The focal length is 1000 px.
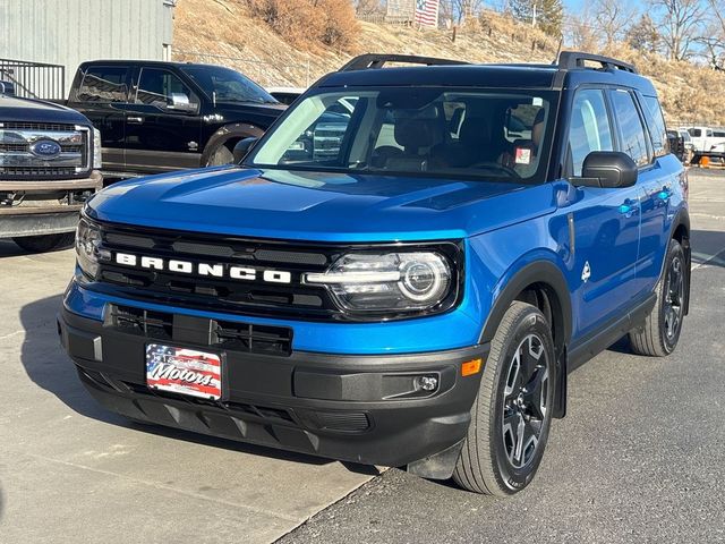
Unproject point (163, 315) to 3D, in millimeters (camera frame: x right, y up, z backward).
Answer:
(-788, -173, -3957)

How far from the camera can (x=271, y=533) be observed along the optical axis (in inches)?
151

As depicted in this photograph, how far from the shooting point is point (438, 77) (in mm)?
5367

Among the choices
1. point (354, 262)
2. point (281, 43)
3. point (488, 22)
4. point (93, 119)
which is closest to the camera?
point (354, 262)

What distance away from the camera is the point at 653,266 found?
6.18 metres

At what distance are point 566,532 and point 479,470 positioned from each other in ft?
1.36

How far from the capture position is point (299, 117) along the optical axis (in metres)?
5.69

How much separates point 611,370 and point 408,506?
2.82m

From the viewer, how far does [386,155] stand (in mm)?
5172

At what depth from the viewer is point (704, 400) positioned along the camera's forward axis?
5.85 meters

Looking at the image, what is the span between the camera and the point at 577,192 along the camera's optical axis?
485cm

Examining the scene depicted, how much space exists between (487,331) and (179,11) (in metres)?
43.8

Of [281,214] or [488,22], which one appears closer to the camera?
[281,214]

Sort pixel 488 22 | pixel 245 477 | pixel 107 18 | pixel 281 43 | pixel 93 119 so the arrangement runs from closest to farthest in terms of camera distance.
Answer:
1. pixel 245 477
2. pixel 93 119
3. pixel 107 18
4. pixel 281 43
5. pixel 488 22

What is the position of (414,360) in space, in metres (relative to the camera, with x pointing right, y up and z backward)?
(0.19, -0.32, -3.64)

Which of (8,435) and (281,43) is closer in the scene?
(8,435)

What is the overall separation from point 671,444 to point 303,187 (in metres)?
2.30

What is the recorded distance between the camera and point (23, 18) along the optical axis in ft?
73.6

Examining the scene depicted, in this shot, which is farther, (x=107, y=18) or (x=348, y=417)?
(x=107, y=18)

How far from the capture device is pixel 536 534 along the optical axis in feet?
12.9

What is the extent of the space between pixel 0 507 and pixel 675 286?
4.77 metres

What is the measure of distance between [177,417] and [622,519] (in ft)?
6.14

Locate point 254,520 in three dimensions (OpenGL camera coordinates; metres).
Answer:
(-0.43, -0.98, -3.95)
